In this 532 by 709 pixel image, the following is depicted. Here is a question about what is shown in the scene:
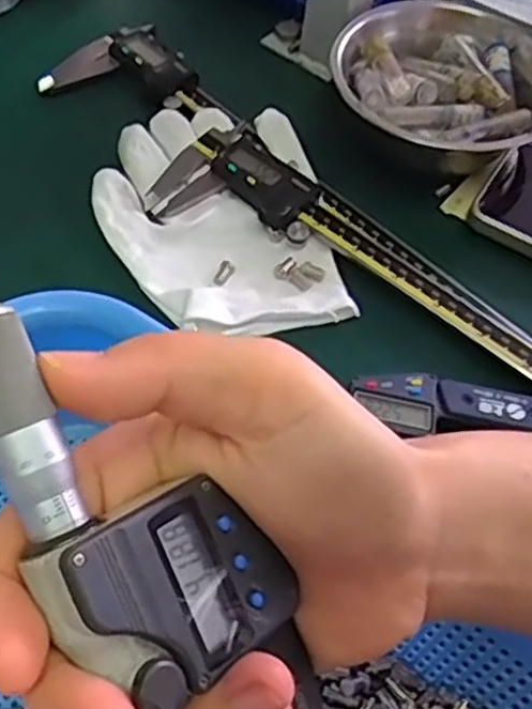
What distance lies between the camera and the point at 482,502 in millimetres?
191

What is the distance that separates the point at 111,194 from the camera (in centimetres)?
41.0

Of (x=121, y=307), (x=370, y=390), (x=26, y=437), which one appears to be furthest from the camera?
(x=370, y=390)

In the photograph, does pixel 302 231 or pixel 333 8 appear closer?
pixel 302 231

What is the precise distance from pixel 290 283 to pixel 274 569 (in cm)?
23.4

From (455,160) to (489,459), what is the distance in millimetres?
278

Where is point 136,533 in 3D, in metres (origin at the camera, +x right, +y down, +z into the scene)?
(-0.027, 0.037, 0.153)

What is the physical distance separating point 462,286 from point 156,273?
0.16 m

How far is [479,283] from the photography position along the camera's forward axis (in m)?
0.40

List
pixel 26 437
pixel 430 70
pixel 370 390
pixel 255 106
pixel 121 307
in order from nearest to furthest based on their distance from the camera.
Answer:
pixel 26 437 < pixel 121 307 < pixel 370 390 < pixel 430 70 < pixel 255 106

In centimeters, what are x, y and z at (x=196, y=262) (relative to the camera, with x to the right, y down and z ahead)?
(-3.7, -4.8, 39.1)

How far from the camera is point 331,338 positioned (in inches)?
15.05

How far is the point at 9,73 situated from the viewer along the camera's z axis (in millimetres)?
474

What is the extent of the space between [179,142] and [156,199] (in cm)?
4.5

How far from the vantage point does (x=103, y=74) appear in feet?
1.55

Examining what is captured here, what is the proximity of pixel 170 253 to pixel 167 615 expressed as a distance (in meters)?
0.26

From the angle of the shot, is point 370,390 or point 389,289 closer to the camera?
point 370,390

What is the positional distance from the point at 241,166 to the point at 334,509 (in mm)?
281

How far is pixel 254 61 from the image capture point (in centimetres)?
55.1

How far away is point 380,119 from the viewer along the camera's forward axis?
40.7cm

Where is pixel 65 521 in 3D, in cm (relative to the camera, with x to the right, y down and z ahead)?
(-4.1, 3.4, 15.1)

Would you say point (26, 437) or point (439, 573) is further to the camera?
point (439, 573)

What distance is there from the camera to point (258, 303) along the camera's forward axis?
379mm
